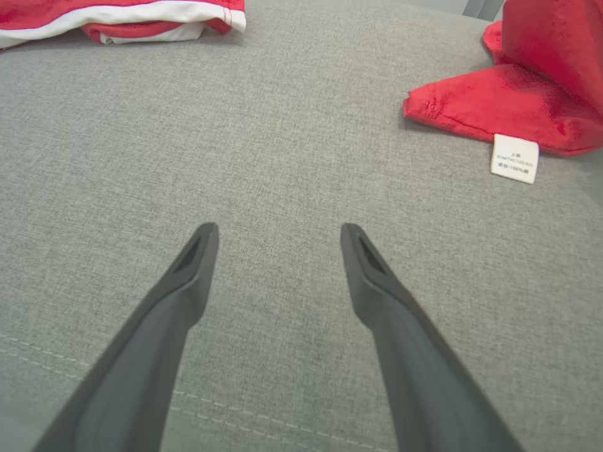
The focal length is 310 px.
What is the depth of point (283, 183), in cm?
16.8
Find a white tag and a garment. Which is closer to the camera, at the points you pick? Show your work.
White tag: at (514, 161), depth: about 18.3 cm
Garment: at (11, 22), depth: about 24.4 cm
Compare the depths: 18.3 < 24.4
Closer: white tag
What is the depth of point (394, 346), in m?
0.072
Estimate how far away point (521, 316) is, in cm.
13.7
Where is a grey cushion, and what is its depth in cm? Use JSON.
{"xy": [101, 146], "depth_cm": 17.7}
